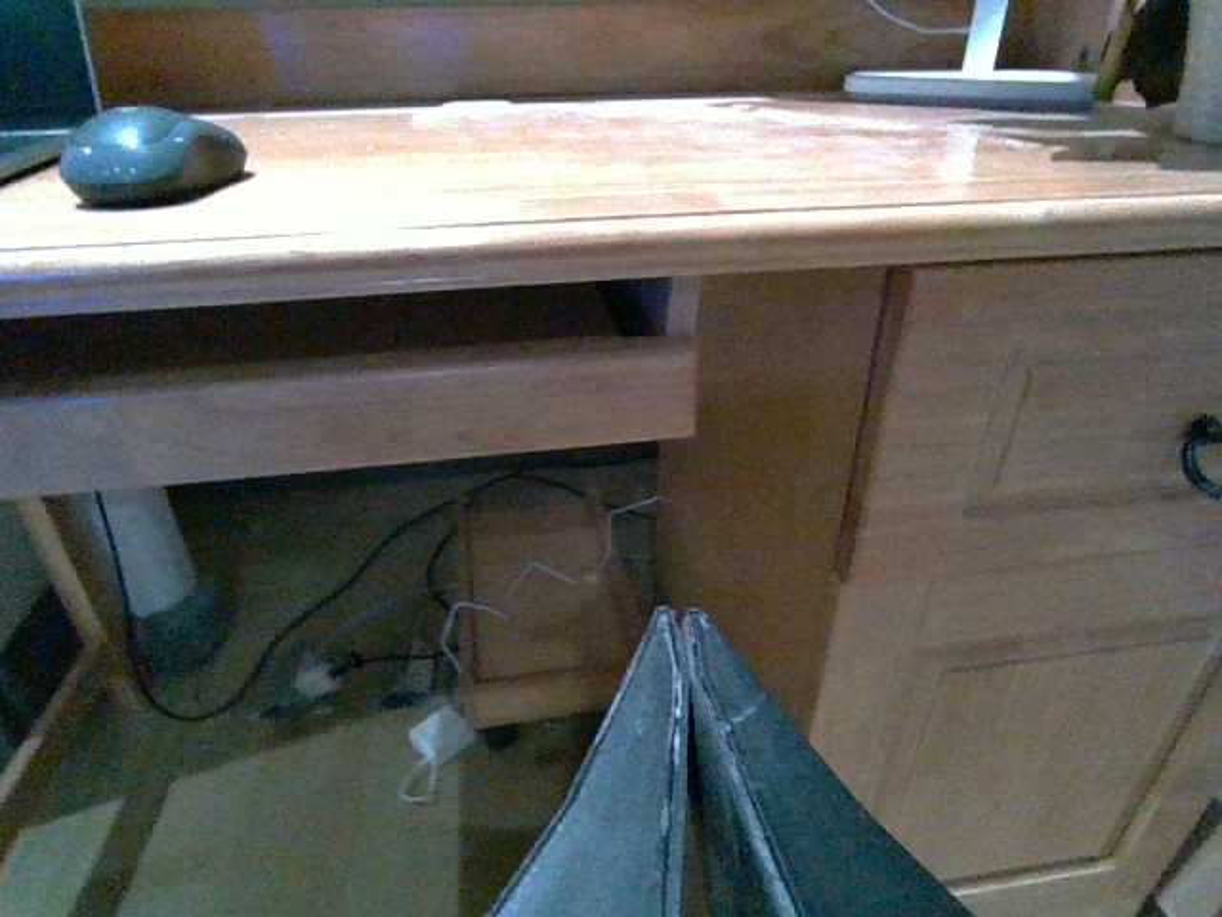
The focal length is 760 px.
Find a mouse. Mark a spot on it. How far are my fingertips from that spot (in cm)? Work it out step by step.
Where the fingertips would meet: at (671, 638), depth ≈ 10.0 cm
Mouse: at (138, 153), depth ≈ 34.8 cm
Ahead = object depth - fingertip depth = 34.8 - 10.0 = 24.8 cm
Right of the fingertips ≈ -22.7 cm
Down from the fingertips ≈ -16.8 cm
Straight-line distance = √(ahead² + right² + down²) = √(24.8² + (-22.7)² + (-16.8)²) = 37.6 cm
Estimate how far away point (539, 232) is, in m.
0.313
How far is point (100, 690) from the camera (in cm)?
100.4
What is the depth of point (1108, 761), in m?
0.609
